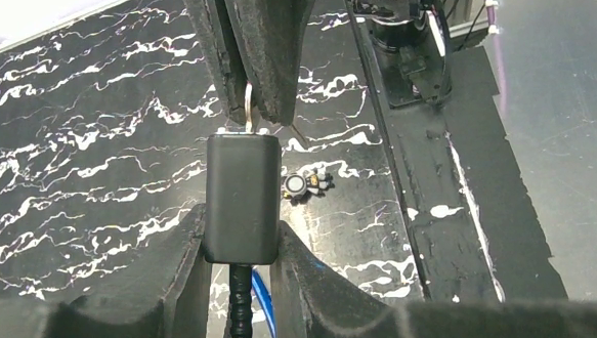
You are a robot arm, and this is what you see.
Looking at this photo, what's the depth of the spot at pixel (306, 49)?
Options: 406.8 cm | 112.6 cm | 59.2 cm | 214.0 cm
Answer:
59.2 cm
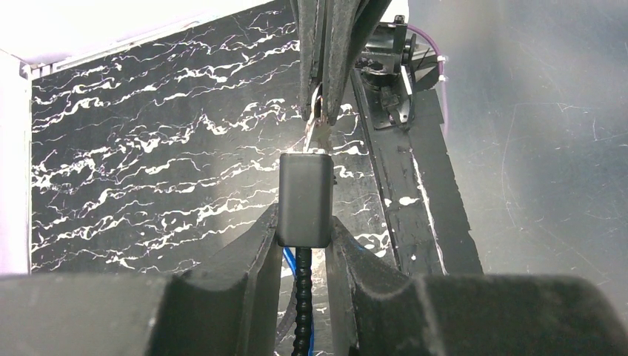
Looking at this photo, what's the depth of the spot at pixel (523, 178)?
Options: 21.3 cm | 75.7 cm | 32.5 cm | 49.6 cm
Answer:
49.6 cm
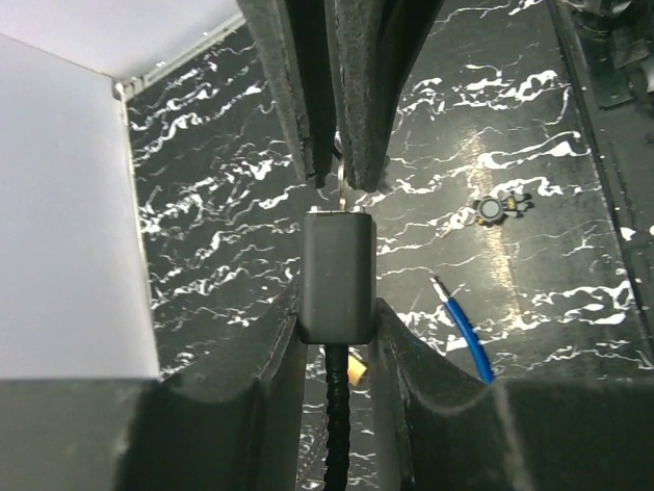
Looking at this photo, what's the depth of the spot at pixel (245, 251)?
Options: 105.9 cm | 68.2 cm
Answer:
68.2 cm
